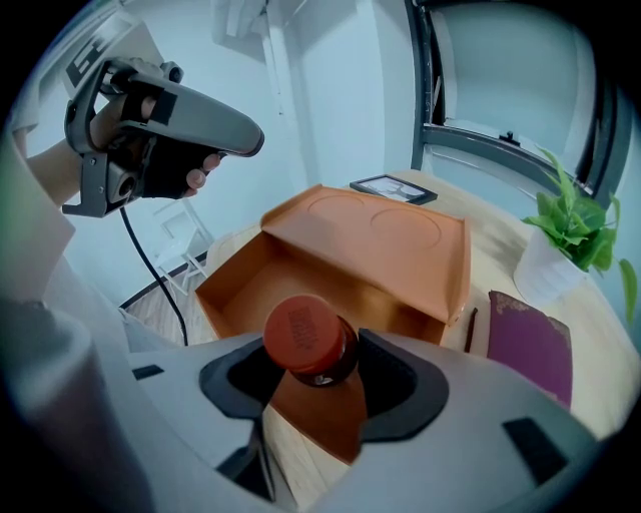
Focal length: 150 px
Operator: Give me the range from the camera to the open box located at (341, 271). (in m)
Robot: 0.14m
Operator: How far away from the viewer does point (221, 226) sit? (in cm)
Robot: 144cm
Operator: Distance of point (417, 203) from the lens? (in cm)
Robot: 31cm
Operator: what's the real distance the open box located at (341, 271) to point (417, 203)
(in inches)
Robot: 12in
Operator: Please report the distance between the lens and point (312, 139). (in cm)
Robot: 109cm
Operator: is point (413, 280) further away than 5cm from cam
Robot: yes
